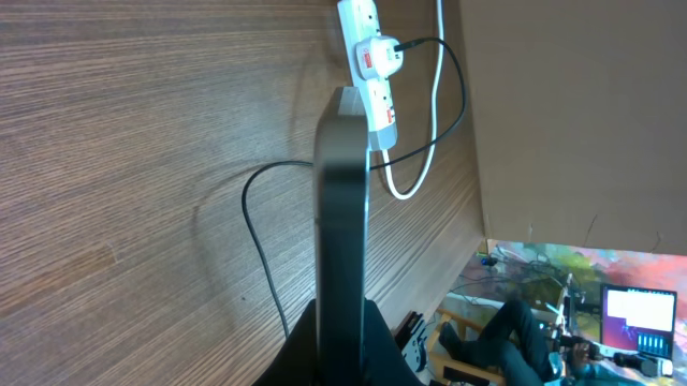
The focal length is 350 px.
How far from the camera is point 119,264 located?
0.267 m

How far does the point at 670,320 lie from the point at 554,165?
1894 millimetres

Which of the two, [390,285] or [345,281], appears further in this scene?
[390,285]

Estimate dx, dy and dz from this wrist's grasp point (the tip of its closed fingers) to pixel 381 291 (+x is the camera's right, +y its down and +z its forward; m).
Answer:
(0.060, 0.118, 0.452)

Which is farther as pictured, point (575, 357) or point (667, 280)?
point (667, 280)

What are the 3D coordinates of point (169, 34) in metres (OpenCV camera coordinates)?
(-0.148, -0.135, 0.291)

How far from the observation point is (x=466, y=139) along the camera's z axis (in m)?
0.786

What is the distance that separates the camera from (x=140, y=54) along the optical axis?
0.902 ft

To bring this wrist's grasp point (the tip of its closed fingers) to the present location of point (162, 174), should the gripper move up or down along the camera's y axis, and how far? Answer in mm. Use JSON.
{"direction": "up", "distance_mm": 51}

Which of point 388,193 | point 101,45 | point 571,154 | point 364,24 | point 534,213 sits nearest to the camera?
point 101,45

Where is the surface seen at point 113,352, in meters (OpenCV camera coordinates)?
(-0.178, 0.122, 0.266)

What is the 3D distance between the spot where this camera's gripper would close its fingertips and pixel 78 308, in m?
0.250

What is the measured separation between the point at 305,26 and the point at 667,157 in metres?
0.690

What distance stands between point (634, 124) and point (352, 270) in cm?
80.5

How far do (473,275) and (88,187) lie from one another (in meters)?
2.339

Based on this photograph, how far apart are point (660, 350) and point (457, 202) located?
2.086 m

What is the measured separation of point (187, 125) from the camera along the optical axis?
1.002 feet

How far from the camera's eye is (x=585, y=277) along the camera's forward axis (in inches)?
84.63

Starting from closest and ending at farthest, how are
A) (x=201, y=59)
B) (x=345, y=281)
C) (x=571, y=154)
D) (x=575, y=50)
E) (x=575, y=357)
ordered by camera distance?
1. (x=345, y=281)
2. (x=201, y=59)
3. (x=575, y=50)
4. (x=571, y=154)
5. (x=575, y=357)

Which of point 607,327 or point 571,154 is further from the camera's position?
point 607,327

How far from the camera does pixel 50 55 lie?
234 millimetres

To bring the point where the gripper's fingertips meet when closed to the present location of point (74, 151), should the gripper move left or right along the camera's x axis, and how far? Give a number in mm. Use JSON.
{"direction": "left", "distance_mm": 190}

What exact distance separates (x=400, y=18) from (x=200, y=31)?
1.191ft

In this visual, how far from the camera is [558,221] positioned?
2.624ft

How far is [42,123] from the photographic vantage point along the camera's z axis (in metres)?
0.231

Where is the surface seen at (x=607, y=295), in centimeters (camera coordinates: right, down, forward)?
(153.1, 58.8, 200.1)

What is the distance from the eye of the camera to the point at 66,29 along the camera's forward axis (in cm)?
23.9
